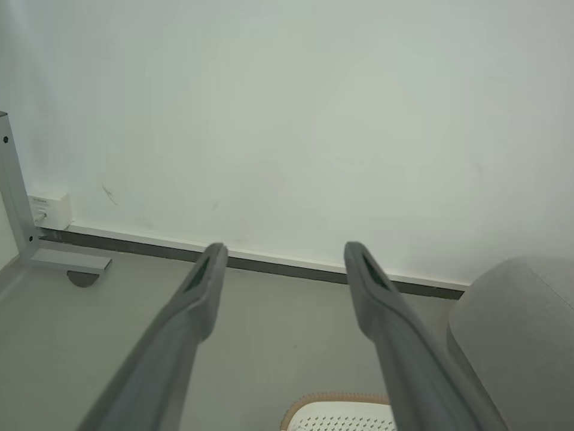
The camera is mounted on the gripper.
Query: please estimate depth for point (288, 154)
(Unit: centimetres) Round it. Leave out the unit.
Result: 69
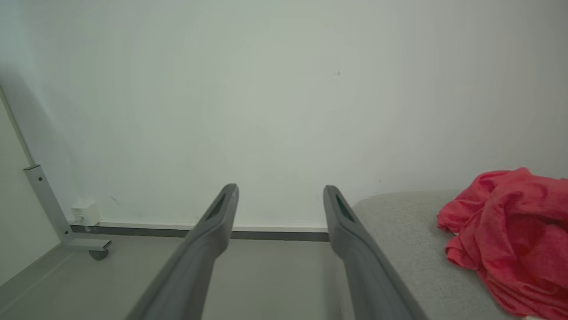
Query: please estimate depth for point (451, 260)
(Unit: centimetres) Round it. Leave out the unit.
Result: 27
